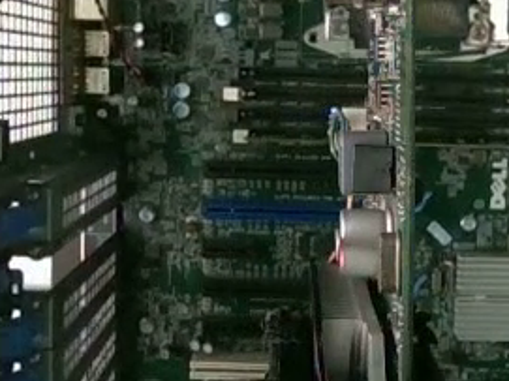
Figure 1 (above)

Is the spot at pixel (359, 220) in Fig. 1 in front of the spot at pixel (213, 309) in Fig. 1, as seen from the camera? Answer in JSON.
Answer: {"value": true}
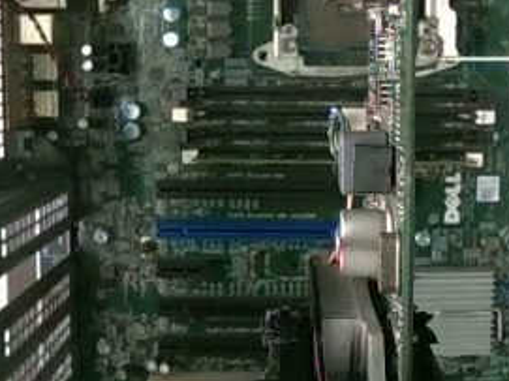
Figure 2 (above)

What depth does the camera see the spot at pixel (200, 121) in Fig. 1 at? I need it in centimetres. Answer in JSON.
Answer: {"value_cm": 37.7}
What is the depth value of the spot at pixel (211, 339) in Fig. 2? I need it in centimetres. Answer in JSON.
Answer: {"value_cm": 39.4}
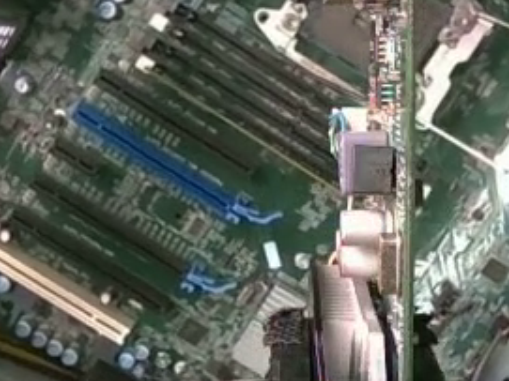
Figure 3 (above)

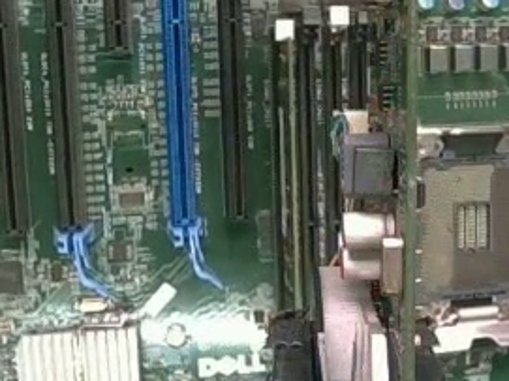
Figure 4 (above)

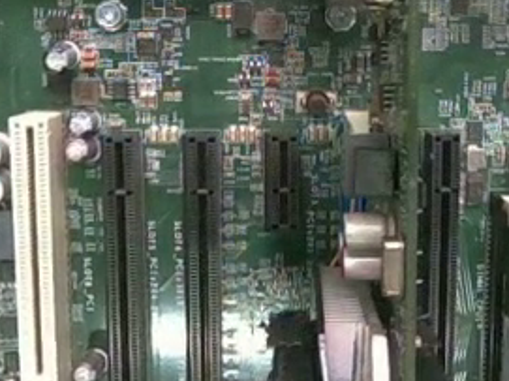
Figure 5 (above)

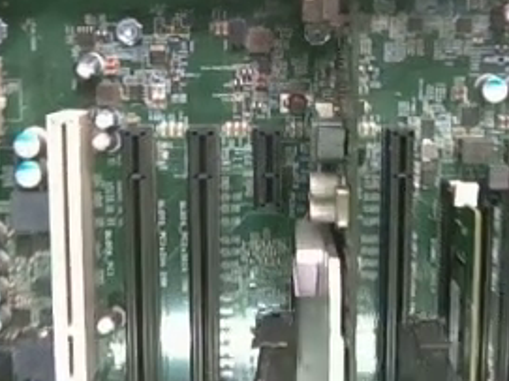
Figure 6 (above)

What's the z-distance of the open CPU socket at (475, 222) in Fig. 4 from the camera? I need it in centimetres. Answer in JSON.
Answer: {"value_cm": 30.0}
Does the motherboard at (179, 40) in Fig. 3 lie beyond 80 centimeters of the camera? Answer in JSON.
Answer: {"value": false}
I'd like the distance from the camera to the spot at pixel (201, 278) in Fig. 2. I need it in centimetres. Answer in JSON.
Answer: {"value_cm": 39.0}
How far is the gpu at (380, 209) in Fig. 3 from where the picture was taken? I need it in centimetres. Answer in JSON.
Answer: {"value_cm": 14.4}
